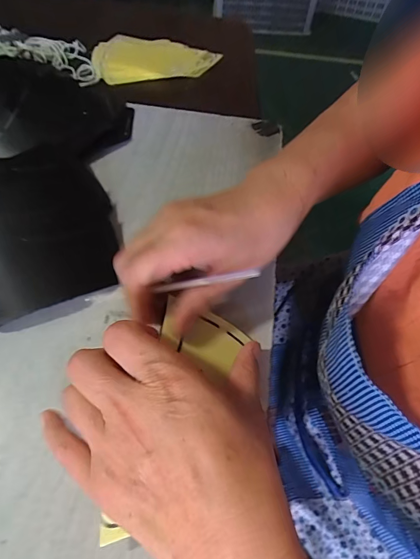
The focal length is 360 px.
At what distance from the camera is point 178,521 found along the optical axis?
6.33 inches

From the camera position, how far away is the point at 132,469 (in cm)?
17.3

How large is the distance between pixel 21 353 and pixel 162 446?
0.146 meters

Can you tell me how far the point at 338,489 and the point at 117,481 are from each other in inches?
9.01

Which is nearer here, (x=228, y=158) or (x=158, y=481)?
(x=158, y=481)

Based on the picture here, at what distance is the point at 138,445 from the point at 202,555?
0.052 metres

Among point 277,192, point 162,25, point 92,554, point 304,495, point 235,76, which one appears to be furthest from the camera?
point 162,25

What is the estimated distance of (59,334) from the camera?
0.883 ft

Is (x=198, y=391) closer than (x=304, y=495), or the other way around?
(x=198, y=391)

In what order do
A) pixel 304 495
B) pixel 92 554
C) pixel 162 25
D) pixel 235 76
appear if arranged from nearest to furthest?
pixel 92 554 < pixel 304 495 < pixel 235 76 < pixel 162 25

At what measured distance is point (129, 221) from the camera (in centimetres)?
32.7

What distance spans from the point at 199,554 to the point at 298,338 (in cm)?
27.4

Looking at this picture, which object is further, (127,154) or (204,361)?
(127,154)

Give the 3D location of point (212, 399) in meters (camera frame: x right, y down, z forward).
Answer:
(0.001, 0.059, 0.179)

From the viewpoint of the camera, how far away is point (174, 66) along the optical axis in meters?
0.484

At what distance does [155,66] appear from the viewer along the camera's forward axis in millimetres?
488

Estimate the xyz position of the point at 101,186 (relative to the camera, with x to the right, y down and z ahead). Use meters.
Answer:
(-0.105, -0.090, 0.353)

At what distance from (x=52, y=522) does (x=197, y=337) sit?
0.443ft

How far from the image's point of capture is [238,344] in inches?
10.07

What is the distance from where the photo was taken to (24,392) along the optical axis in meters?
0.245

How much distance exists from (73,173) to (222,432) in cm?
28.5

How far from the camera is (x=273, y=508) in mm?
158

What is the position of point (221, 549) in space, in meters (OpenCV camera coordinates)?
(0.005, 0.111, 0.149)
